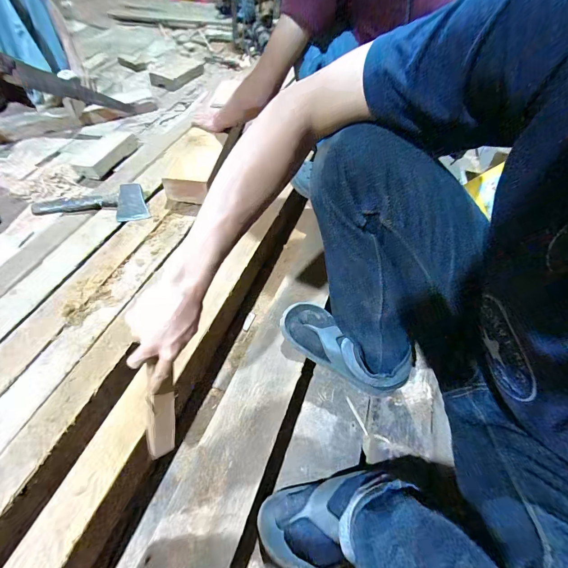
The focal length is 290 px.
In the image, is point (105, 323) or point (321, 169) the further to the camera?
point (105, 323)

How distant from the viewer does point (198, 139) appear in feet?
2.851

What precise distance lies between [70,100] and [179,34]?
1345mm

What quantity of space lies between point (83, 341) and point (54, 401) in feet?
0.356

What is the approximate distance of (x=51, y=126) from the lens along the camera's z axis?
123.3 cm

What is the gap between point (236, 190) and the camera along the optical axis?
0.332 metres

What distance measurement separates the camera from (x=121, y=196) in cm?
75.3

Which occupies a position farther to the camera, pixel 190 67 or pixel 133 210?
pixel 190 67

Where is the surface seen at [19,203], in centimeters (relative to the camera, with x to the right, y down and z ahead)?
(-90.1, -27.3, 98.3)

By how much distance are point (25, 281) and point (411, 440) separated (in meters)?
0.862

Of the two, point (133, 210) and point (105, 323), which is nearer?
point (105, 323)

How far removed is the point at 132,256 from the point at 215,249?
0.427 m

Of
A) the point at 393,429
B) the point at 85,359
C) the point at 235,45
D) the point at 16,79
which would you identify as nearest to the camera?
the point at 85,359

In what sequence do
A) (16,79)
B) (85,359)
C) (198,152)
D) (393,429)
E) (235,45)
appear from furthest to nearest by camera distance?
(235,45) → (16,79) → (198,152) → (393,429) → (85,359)

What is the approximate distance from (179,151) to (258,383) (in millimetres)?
717

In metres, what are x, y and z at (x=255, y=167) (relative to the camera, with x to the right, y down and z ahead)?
(-0.032, -0.131, 0.324)

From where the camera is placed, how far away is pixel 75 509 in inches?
15.37

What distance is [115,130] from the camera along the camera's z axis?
1266 mm

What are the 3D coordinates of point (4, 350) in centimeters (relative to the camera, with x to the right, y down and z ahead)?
(-49.9, 11.9, 51.5)

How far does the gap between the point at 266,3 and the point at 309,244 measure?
232.4 centimetres

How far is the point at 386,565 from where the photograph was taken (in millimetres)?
264

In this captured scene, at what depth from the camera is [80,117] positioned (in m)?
1.328

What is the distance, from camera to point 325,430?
57.6 centimetres
